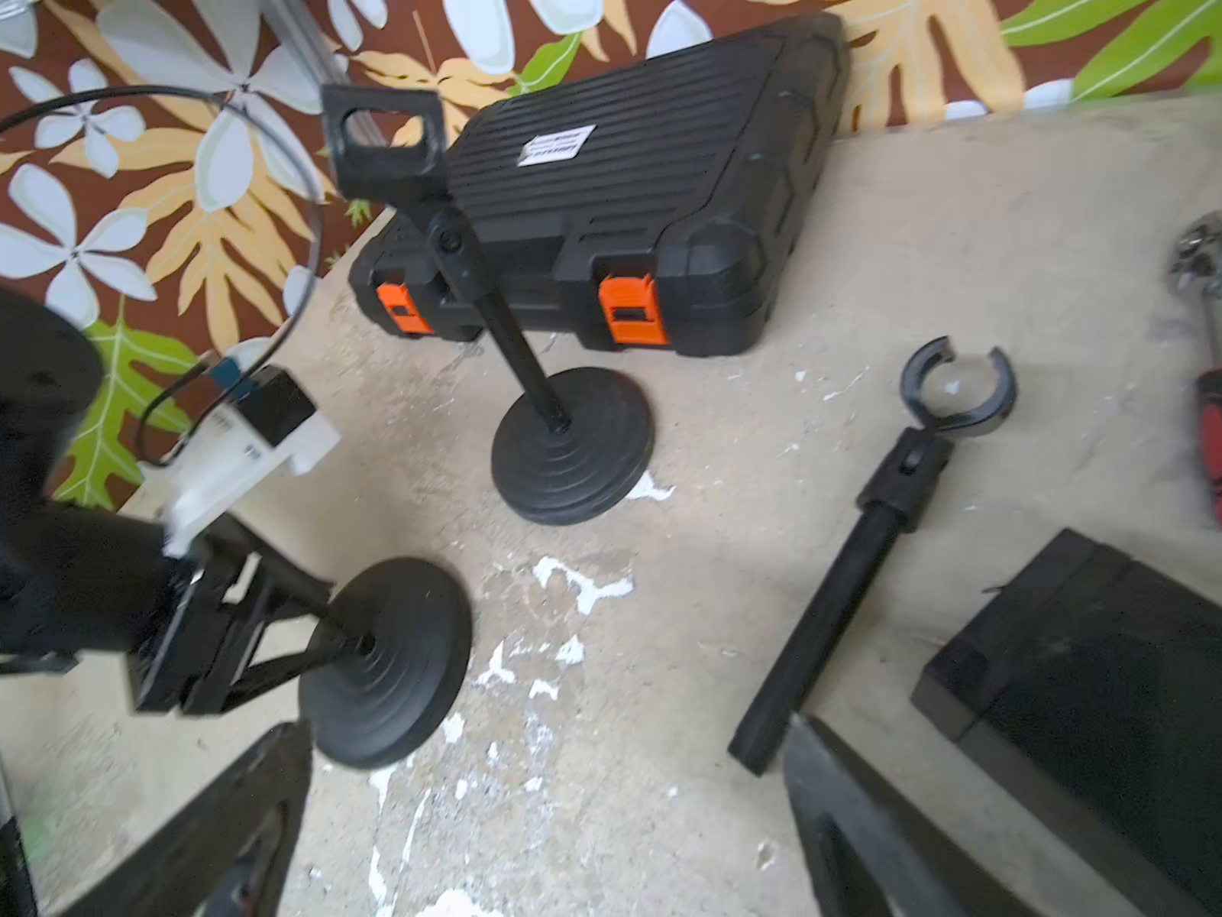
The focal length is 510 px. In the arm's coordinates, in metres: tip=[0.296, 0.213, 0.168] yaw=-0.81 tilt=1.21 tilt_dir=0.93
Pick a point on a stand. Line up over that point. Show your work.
Stand: at (577, 434)
Spot straight below the gripper: (700, 849)
Gap right in the image ≈ -0.033 m
Gap up in the image ≈ 0.196 m
Image right, in the arm's axes = (cos(yaw), sin(yaw)) = (cos(-0.81), sin(-0.81)) = (0.689, -0.724)
Image up, in the arm's axes = (-sin(yaw), cos(yaw)) = (0.724, 0.689)
Move = gap right × image right + gap up × image up = -0.033 × (0.689, -0.724) + 0.196 × (0.724, 0.689) = (0.119, 0.159) m
New position = tip + move = (0.296, 0.213) + (0.119, 0.159) = (0.415, 0.372) m
Length of the move = √(0.119² + 0.159²) = 0.199 m
Already lined up (within 0.02 m)? 0.199 ≥ 0.02, so no
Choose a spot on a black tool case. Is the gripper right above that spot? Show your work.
Black tool case: at (638, 240)
Spot straight below the gripper: (700, 849)
Gap right in the image ≈ 0.030 m, ignoring height (the point only appears left of the landing spot because of the viewpoint)
Gap up in the image ≈ 0.270 m
Image right, in the arm's axes = (cos(yaw), sin(yaw)) = (cos(-0.81), sin(-0.81)) = (0.689, -0.724)
Image up, in the arm's axes = (-sin(yaw), cos(yaw)) = (0.724, 0.689)
Move = gap right × image right + gap up × image up = 0.030 × (0.689, -0.724) + 0.270 × (0.724, 0.689) = (0.216, 0.164) m
New position = tip + move = (0.296, 0.213) + (0.216, 0.164) = (0.512, 0.377) m
Length of the move = √(0.216² + 0.164²) = 0.271 m
Lined up (within 0.02 m)? 0.271 ≥ 0.02, so no
